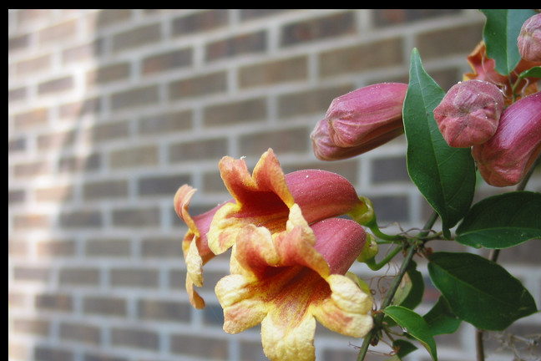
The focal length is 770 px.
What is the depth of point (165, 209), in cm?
203.8
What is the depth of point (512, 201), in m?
0.812
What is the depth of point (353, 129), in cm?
80.1
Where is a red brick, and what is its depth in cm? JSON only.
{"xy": [407, 15], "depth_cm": 161.1}
